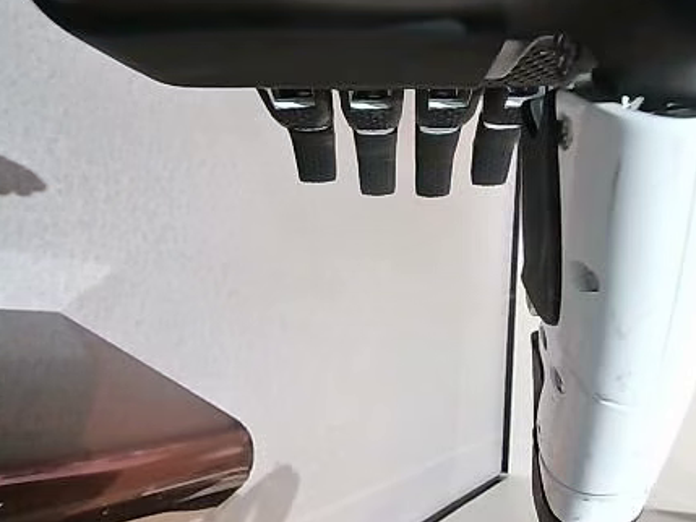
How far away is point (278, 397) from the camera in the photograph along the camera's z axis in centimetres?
91.7

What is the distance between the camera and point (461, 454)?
1.448m

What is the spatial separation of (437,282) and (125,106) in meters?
0.820

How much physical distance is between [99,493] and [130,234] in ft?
1.342

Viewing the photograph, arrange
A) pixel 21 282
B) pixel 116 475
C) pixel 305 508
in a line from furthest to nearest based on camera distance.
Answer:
pixel 305 508 → pixel 21 282 → pixel 116 475

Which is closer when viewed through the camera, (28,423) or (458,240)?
(28,423)

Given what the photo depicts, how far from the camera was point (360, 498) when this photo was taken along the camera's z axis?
1110 mm

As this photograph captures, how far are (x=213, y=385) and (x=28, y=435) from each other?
0.463 meters

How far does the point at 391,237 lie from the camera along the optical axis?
3.671 feet

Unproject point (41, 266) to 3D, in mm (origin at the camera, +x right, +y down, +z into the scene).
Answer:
(-337, 4, 628)

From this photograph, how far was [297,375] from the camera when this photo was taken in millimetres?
945

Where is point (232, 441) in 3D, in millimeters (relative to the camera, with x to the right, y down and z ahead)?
(-87, 139, 428)

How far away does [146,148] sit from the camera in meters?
0.701

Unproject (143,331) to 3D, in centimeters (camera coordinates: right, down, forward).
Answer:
(-26.3, 9.0, 72.7)

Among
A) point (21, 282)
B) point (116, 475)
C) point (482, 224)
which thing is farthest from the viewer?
point (482, 224)

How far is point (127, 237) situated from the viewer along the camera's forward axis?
697mm

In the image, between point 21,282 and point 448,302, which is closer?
point 21,282

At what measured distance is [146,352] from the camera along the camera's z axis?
73.6 cm

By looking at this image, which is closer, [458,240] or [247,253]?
[247,253]

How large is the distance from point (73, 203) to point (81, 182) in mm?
27

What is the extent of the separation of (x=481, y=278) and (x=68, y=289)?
1.068m

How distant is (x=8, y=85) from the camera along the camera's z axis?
1.907 ft

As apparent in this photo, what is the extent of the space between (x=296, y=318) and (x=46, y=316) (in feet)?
1.298
